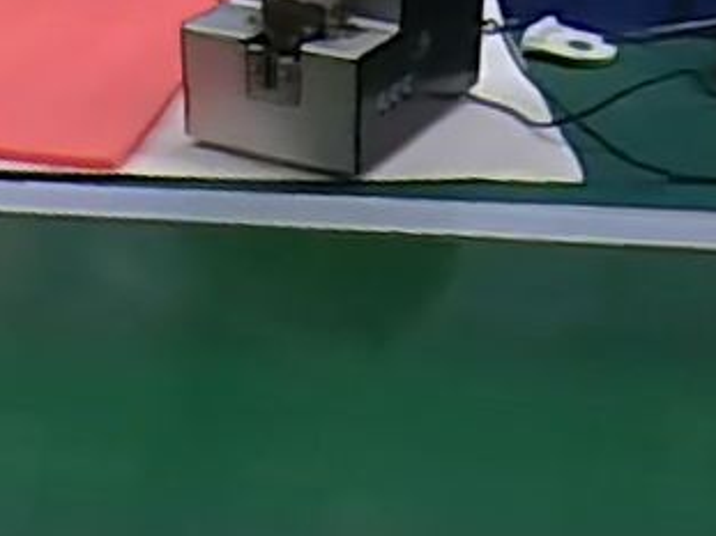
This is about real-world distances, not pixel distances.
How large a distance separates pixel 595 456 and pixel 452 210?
479 mm

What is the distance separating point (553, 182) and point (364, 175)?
0.386ft

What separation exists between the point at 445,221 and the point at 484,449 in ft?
1.610

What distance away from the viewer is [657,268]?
1193 millimetres

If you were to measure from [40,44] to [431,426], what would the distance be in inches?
20.04

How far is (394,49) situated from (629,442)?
1.791 feet

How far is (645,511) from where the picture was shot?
3.952 ft

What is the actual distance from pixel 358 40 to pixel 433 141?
0.108 m

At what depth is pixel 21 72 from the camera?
1.168m

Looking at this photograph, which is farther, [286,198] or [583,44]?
[583,44]

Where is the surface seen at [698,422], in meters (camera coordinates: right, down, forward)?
(0.301, 0.137, 1.186)

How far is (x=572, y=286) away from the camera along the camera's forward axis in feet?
4.033

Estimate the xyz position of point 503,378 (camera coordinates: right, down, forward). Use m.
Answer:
(0.137, 0.105, 1.264)

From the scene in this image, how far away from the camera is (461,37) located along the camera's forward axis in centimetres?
92.0

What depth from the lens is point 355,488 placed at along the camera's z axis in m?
1.301

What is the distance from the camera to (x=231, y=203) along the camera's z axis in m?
0.823

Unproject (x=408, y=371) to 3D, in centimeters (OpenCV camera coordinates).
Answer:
(4.9, 10.0, 128.6)

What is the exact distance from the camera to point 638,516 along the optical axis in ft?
3.960

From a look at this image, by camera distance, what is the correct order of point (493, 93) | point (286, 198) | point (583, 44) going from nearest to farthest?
1. point (286, 198)
2. point (493, 93)
3. point (583, 44)

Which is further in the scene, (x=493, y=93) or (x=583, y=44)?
(x=583, y=44)

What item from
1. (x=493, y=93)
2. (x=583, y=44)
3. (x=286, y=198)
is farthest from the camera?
(x=583, y=44)

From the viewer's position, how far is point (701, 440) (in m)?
1.183
